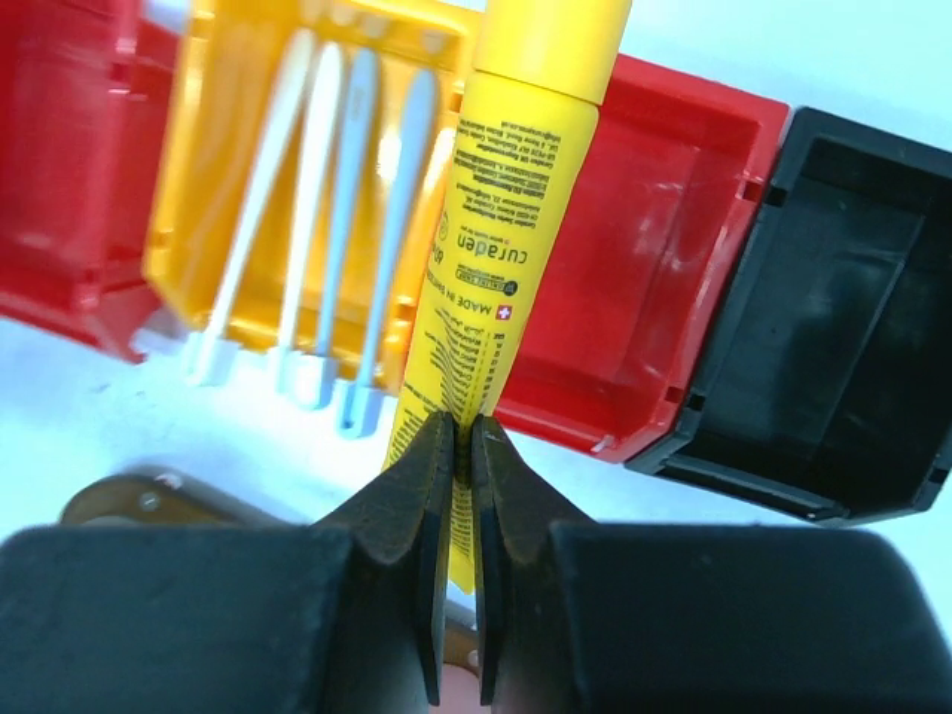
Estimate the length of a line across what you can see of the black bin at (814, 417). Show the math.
Physical span ≈ 18.4 cm
Edge pixels: (775, 507), (896, 135)
Span in the image = √((896 - 775)² + (507 - 135)²) = 391 px
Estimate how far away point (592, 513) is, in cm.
35.5
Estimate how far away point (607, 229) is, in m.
0.313
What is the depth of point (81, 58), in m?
0.309
